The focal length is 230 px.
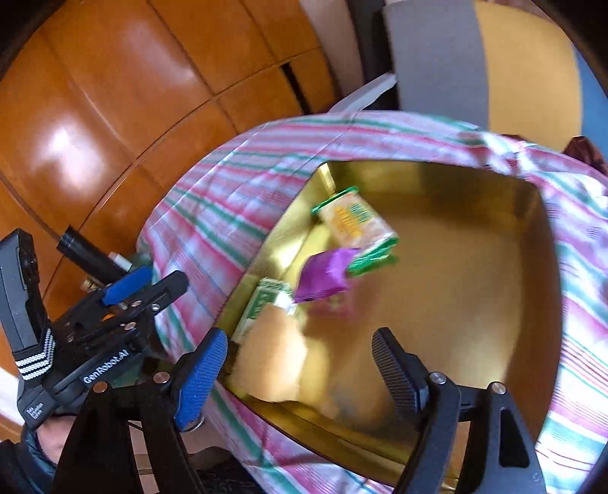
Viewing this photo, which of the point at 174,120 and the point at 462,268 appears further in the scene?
the point at 174,120

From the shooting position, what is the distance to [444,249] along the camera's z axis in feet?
0.679

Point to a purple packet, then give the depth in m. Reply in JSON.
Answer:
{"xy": [327, 274], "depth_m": 0.201}

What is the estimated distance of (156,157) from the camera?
0.652 metres

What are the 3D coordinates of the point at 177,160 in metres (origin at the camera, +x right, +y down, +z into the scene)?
(-0.447, -0.388, 0.716)

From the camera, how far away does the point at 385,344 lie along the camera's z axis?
0.096m

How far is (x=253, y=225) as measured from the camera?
0.357 meters

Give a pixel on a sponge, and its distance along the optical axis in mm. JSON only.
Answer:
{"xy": [272, 357], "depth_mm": 155}

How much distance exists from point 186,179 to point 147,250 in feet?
0.986

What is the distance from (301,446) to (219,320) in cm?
13.6

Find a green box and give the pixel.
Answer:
[260,301]

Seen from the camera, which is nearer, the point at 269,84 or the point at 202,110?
the point at 202,110

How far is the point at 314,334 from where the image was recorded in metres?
0.219

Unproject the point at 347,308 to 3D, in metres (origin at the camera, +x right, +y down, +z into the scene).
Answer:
(0.047, 0.042, 0.220)

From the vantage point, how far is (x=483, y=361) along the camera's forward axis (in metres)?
0.136

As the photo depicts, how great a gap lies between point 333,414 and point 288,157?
44.4 centimetres

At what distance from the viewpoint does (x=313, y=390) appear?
0.613ft

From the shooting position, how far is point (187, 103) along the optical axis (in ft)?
2.086

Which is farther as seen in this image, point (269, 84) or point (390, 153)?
point (269, 84)

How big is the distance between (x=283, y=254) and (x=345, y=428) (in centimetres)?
18.8
